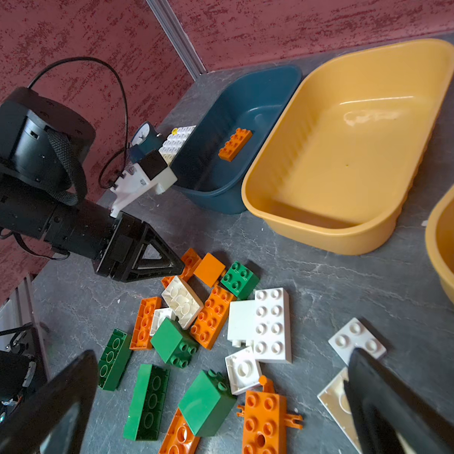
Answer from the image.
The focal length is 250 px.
1. To put the orange lego @ (151,303) on the opposite side of the small orange brick @ (229,152) in the camera's view, should it be moved right or left?
right
2. Reading the scene right to left like a line of text, which comes first, the orange lego @ (151,303) or the small orange brick @ (229,152)?
the small orange brick
3. Under the convention that brightness falls off with distance from the lens in a depth image, which object shows up more brightly, the green brick @ (209,401) or the small orange brick @ (229,152)?
the green brick
4. If the camera fired its flash, would the green brick @ (209,401) catch more of that light than the small orange brick @ (229,152)?
yes
5. If this image were a map with north pointing down, which of the small orange brick @ (229,152) or the green brick @ (209,401) would lie further north?
the green brick
